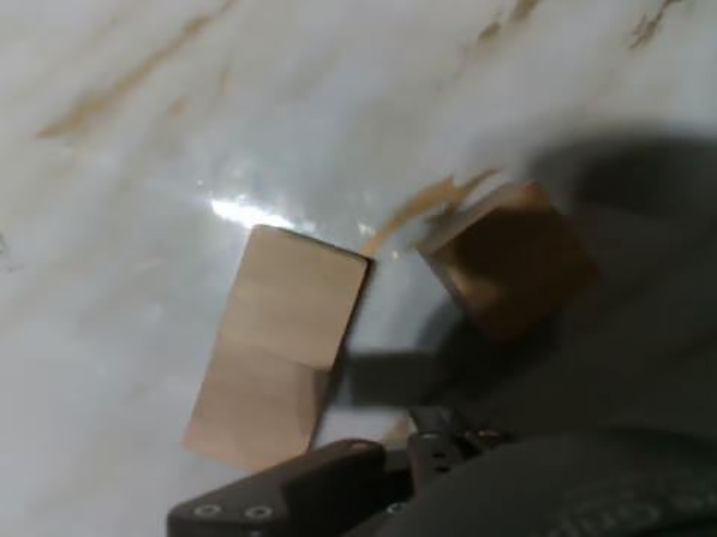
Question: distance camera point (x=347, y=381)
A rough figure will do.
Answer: 0.32 m

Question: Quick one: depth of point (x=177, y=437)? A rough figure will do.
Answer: 0.32 m

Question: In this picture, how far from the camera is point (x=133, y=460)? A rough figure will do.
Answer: 0.32 m

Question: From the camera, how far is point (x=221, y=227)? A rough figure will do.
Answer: 0.32 m

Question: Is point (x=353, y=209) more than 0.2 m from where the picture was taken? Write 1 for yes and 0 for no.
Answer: 1

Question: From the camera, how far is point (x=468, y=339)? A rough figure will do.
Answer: 0.33 m

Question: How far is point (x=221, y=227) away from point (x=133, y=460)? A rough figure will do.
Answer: 0.12 m

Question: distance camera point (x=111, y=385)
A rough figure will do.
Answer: 0.32 m

